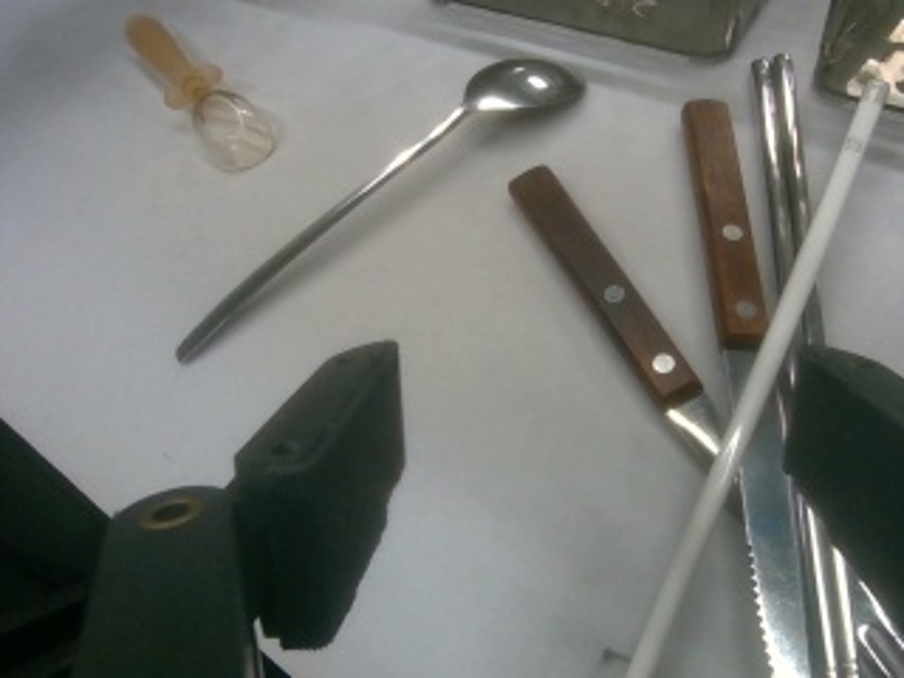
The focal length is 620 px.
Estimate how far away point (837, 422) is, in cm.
8.7
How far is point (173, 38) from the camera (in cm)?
28.9
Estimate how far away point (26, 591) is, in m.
0.240
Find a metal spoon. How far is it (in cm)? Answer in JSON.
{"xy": [512, 86], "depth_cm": 23.4}
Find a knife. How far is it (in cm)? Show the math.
Pixel: (656, 363)
Edges: (604, 326), (641, 300)
Span in pixels = √((641 - 604)² + (326 - 300)²) = 45 px
Real span ≈ 1.3 cm
Distance from the camera = focal length × real span / span in pixels = 620 × 1.3 / 45 = 17.9 cm
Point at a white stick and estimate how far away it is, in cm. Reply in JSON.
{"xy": [766, 368], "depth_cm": 15.6}
